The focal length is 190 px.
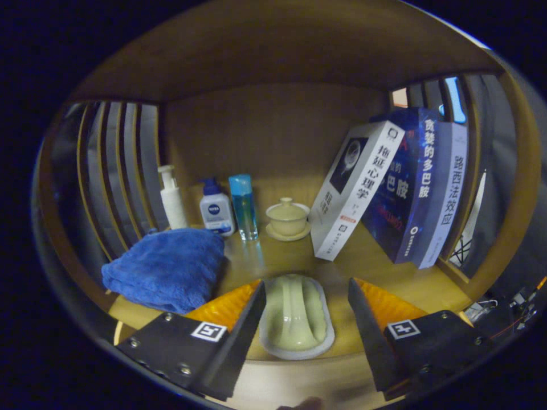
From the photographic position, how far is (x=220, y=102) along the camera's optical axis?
345 millimetres

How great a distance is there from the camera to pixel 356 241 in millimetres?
315

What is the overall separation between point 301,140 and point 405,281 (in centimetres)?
35.7

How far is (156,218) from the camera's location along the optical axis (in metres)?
0.353

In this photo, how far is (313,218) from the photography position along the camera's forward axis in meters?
0.358

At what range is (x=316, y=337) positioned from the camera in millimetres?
122

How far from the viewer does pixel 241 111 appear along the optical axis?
35.3 cm

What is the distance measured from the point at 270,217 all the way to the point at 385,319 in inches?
10.64

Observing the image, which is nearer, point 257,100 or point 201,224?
point 257,100

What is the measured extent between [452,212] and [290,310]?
0.244m

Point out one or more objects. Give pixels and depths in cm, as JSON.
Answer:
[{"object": "wooden countertop", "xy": [373, 267], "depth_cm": 23.8}]

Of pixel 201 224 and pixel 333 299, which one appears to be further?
pixel 201 224

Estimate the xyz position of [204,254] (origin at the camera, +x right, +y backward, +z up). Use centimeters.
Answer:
(-9.9, -23.9, -7.6)

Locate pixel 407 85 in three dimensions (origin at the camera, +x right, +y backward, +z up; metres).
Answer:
(0.244, -0.220, 0.284)

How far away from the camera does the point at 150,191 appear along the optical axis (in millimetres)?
342

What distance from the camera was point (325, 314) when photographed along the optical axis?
0.148 meters

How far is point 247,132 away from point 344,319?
1.340 feet

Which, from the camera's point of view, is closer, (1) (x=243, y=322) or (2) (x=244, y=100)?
(1) (x=243, y=322)
